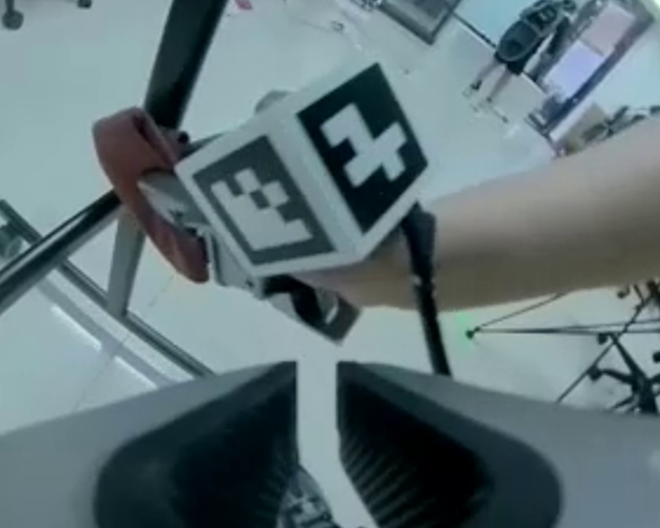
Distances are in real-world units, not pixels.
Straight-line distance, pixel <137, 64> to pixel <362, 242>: 117.8 centimetres.
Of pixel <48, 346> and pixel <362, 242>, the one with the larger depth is pixel <48, 346>.
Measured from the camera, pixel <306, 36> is 205.8 centimetres away.
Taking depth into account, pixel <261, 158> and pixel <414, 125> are 6.6 centimetres apart.
